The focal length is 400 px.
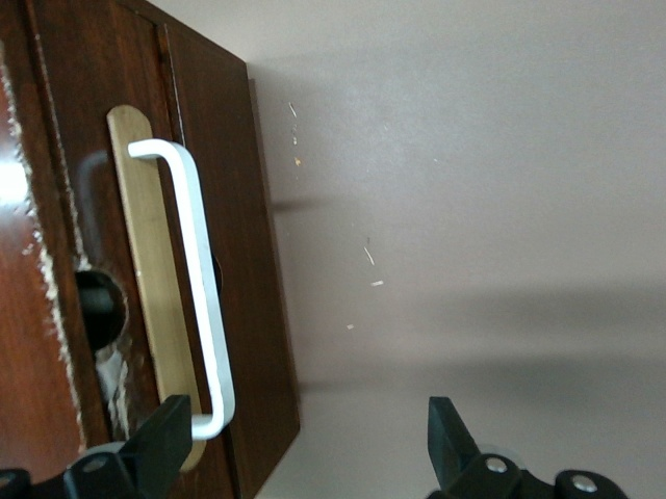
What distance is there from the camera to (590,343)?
0.304 metres

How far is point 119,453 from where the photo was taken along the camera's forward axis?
4.54 inches

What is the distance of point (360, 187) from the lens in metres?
0.338

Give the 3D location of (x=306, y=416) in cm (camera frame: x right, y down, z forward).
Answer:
(-2.8, 15.6, 38.5)

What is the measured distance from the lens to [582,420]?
1.029 feet

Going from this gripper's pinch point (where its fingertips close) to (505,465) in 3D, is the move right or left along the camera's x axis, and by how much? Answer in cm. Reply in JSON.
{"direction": "right", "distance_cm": 5.3}

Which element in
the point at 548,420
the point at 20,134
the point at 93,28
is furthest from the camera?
the point at 548,420

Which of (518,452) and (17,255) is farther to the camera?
(518,452)

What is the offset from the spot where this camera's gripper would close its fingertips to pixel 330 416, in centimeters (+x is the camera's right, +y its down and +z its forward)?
(0.5, 9.0, 21.3)

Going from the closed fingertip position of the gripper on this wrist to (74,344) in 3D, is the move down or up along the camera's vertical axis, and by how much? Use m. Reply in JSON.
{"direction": "up", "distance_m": 0.023}

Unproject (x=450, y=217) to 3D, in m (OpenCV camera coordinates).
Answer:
(0.091, -0.029, 0.321)

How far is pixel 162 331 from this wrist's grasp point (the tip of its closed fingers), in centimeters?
10.1

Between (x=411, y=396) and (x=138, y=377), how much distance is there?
232 mm

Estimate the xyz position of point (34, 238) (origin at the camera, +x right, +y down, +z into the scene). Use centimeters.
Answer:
(-12.6, -0.6, 16.7)

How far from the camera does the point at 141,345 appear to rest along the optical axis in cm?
20.5

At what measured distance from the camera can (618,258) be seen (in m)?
0.290

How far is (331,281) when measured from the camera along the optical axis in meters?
0.357

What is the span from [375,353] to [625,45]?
11.54 inches

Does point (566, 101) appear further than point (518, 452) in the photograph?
No

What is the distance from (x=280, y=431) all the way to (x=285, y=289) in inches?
4.84

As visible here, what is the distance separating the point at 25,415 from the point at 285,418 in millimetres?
211

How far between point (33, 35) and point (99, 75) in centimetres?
3.1

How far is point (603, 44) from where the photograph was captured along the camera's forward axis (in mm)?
274

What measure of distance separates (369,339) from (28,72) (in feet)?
0.947

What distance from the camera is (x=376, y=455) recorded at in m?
0.370

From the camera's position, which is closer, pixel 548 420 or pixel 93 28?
pixel 93 28

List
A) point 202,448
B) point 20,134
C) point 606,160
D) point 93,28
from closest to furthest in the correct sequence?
point 20,134, point 93,28, point 202,448, point 606,160
